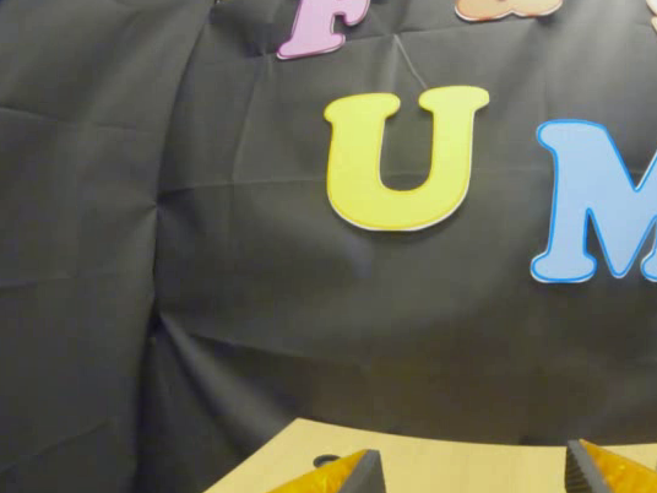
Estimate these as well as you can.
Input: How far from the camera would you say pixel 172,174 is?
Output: Its depth is about 1079 millimeters.
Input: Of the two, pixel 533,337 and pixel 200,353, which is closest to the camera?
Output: Pixel 533,337, by the look of it.
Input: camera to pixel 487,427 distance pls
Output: The depth is 711 millimeters.
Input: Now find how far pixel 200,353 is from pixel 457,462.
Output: Best guess: 729 millimeters.
